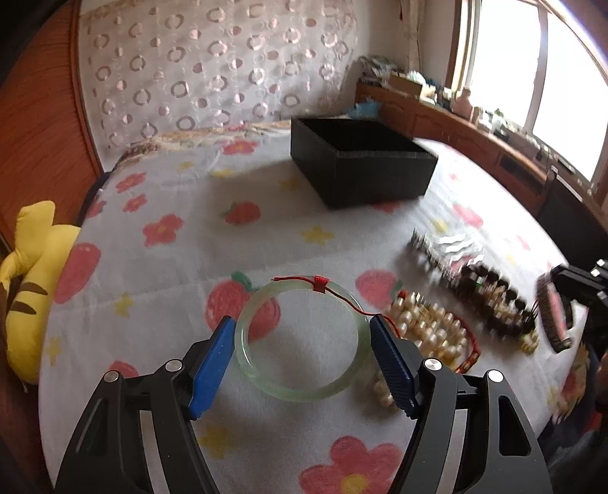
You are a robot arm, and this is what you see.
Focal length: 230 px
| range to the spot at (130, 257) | 6.5 in |
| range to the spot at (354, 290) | 6.2 in |
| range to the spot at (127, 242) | 6.9 in |
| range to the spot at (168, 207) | 8.3 in |
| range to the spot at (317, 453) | 3.5 in |
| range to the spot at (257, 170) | 10.3 in |
